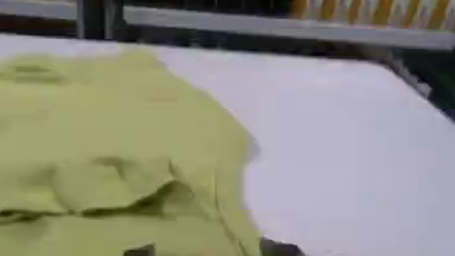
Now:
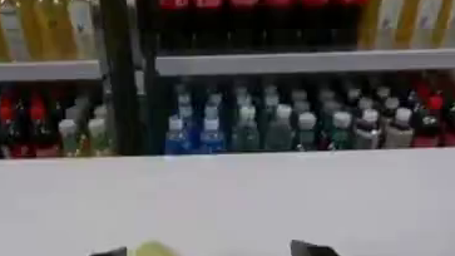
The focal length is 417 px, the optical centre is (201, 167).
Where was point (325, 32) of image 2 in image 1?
[265, 1]
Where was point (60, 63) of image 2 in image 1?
[41, 1]
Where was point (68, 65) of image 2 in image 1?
[47, 4]
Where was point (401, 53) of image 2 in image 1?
[324, 25]
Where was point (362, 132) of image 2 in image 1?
hidden
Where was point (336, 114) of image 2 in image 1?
hidden
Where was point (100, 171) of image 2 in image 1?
[76, 45]
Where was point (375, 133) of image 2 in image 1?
hidden
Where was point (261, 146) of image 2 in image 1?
hidden
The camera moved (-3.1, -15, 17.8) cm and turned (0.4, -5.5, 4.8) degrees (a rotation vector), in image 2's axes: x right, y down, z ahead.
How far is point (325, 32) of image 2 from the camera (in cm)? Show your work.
Same point in image 1: (265, 1)
Lens distortion: small
With the camera's turn undone = (265, 1) rotated by (-0.4, 5.5, -4.8) degrees = (292, -5)
Shift in y = -5 − 32 = -37 px
Pixels from centre = -5 − 167 = -172 px
Depth = (focal length × move down − pixels from centre × move ahead) / shift = (417 × (-15) − (-172) × 17.8) / (-37) = (-6255 − (-3061.6)) / (-37) = -3193.4 / (-37) = 86.3 cm
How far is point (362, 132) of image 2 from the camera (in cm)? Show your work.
Same point in image 1: hidden, so can't triangulate
Estimated depth ≈ 93.7 cm
